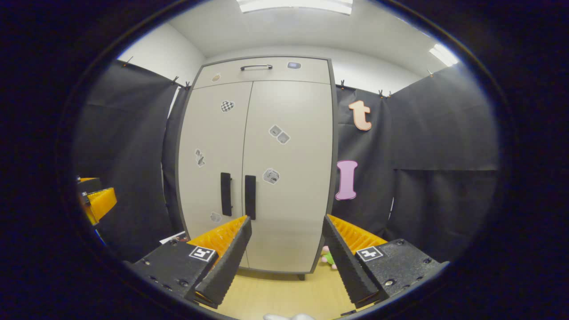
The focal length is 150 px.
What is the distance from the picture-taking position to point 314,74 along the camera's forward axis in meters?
0.362

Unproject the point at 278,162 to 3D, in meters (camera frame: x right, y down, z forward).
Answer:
(-0.016, -0.004, 0.357)

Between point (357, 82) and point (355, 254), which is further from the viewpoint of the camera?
point (357, 82)

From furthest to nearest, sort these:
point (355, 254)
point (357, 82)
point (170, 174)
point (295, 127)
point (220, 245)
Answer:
point (357, 82), point (170, 174), point (295, 127), point (220, 245), point (355, 254)

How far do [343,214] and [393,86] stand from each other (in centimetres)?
160.5

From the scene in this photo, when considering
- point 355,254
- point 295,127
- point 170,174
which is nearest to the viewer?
point 355,254

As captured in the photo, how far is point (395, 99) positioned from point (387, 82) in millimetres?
420

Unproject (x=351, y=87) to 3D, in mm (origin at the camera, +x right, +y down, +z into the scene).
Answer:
(592, -770, 1012)

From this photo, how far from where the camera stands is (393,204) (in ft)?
2.936

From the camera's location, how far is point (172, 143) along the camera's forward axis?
80.8cm

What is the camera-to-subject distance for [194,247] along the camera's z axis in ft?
0.222

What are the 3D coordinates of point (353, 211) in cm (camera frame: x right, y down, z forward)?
(51.3, 40.8, 93.1)

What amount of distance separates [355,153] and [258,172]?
84.0 cm

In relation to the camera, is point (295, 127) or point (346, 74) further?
point (346, 74)

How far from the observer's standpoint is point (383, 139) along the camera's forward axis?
0.963m

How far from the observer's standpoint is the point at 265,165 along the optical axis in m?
0.359

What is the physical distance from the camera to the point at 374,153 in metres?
0.952

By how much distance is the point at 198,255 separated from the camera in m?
0.059

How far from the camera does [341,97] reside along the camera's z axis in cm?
99.8

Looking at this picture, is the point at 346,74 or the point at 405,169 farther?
the point at 346,74

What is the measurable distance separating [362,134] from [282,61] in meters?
0.857

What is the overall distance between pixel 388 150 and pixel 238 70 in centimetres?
118.6

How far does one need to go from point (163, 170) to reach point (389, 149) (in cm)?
178.0
